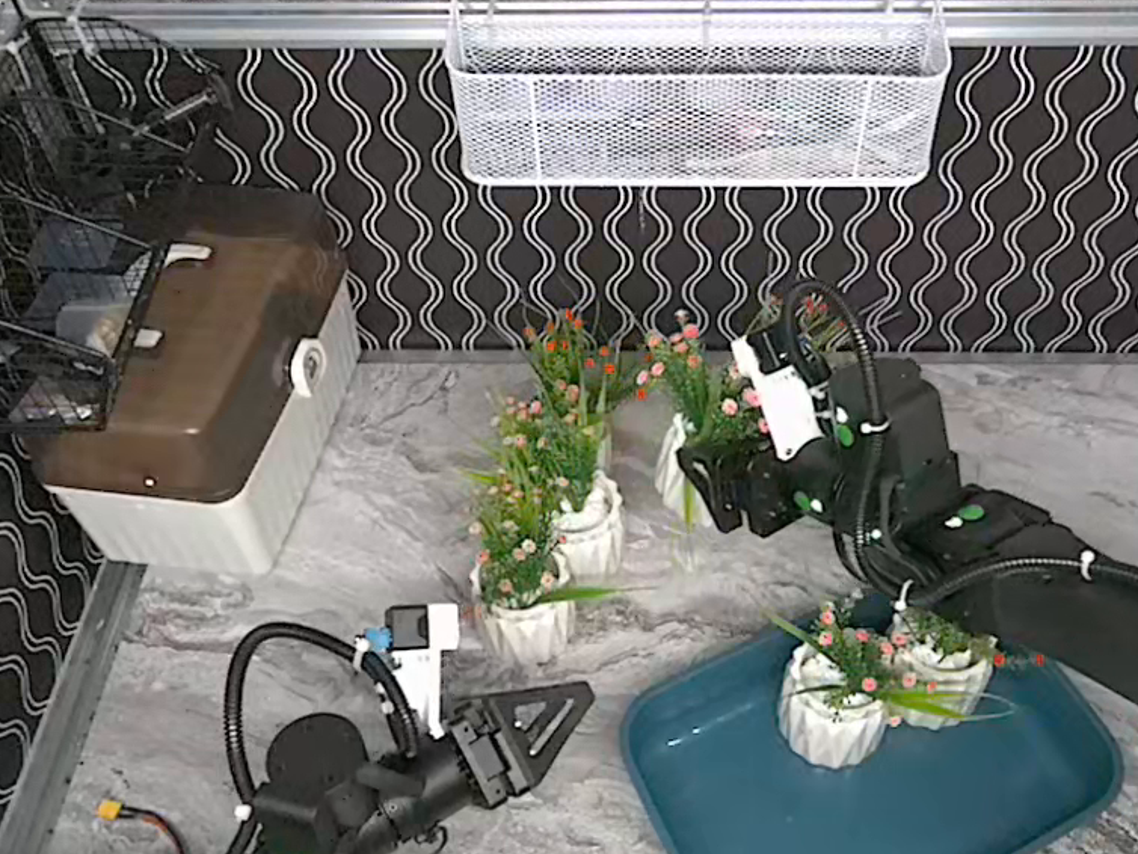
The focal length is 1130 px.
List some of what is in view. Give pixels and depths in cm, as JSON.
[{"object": "brown storage box lid", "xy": [225, 328], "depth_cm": 96.9}]
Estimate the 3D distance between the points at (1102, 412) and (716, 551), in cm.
44.3
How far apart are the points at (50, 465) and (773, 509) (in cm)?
63.3
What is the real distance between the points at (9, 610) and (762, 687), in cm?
64.3
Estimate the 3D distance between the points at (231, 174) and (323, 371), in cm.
22.3
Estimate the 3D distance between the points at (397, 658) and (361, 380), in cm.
52.3
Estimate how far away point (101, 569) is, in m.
1.11
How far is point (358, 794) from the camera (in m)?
0.67
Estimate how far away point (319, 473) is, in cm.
112.3
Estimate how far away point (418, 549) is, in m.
1.07
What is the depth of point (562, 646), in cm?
99.6
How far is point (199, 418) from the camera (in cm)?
91.8
